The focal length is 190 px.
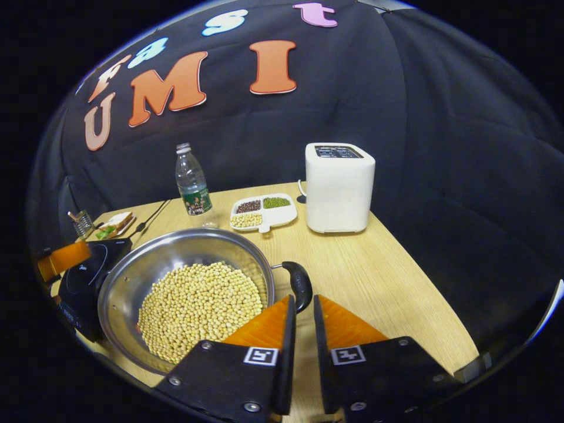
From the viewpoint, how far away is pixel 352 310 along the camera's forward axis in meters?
0.199

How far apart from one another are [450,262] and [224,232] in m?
0.772

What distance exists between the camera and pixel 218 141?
0.603 m

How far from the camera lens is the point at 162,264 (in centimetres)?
25.8

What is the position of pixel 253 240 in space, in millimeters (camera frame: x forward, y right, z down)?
(364, -57, 65)

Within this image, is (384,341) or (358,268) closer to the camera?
(384,341)

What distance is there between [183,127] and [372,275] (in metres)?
0.744

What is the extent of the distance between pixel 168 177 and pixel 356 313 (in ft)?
2.533

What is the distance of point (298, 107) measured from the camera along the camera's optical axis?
56.3cm

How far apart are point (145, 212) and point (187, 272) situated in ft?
1.484

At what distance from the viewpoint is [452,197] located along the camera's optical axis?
0.446 metres

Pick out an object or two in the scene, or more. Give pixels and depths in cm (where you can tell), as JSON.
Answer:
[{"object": "water bottle", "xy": [192, 187]}, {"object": "steel pot", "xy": [183, 249], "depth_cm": 27.5}, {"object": "white toaster", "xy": [339, 188], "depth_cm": 29.1}, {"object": "black induction cooktop", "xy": [83, 276]}]

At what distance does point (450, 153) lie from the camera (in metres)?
0.408

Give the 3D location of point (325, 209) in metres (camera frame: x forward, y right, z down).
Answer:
(0.318, 0.074, -0.004)

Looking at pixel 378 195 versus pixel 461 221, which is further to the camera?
pixel 378 195

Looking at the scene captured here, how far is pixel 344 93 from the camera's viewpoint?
1.740 feet

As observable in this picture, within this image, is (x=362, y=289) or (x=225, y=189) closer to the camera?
(x=362, y=289)

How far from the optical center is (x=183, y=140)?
577mm
